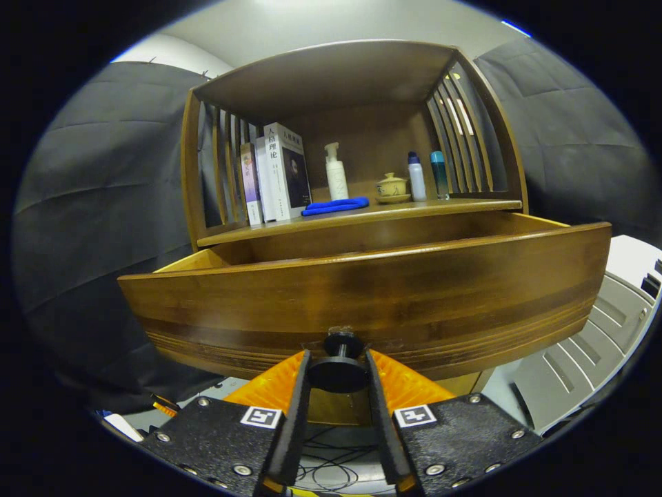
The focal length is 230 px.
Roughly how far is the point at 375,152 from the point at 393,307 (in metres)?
0.568

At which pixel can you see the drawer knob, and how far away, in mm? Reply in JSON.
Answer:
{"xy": [338, 371], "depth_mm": 109}

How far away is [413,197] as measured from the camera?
49.6 cm

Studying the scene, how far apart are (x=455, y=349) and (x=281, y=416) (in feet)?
0.443

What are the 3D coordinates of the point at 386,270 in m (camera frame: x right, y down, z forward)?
(0.032, 0.015, 0.127)

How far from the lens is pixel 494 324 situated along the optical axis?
12.5 cm

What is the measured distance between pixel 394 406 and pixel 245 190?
1.802 ft

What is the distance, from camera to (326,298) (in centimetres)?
13.8

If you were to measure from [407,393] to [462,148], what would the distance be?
1.703 feet

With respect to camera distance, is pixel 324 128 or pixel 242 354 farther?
pixel 324 128

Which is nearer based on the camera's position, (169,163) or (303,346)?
(303,346)

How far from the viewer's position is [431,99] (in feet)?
1.475

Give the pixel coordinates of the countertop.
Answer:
(371,211)

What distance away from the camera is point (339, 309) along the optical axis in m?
0.139

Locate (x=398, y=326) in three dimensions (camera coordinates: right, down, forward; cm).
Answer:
(4.5, 5.9, 13.6)

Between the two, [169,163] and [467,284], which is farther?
[169,163]

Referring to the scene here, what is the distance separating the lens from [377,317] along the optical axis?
0.136 metres

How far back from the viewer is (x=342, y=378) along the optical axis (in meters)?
0.109

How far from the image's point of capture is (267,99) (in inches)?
17.00
